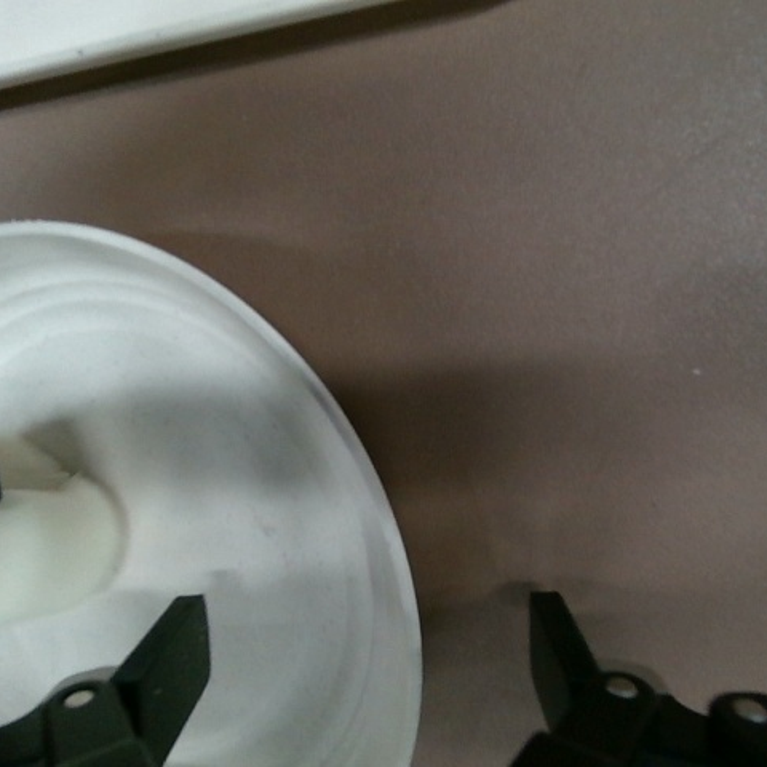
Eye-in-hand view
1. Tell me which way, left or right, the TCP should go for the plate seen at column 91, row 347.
Left
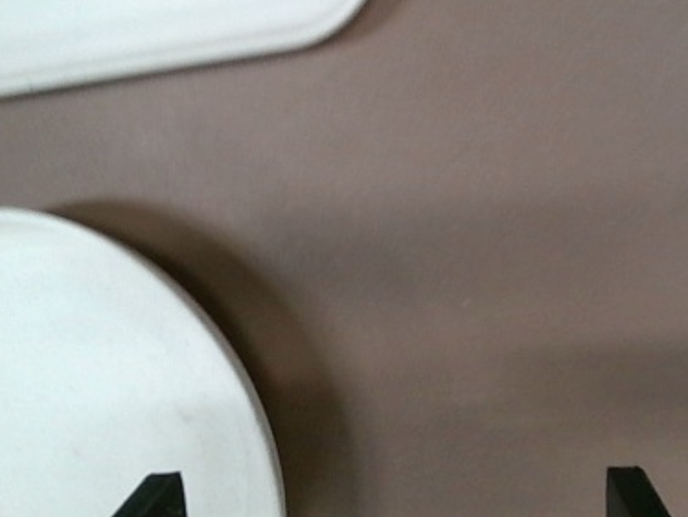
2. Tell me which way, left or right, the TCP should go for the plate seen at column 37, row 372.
Left
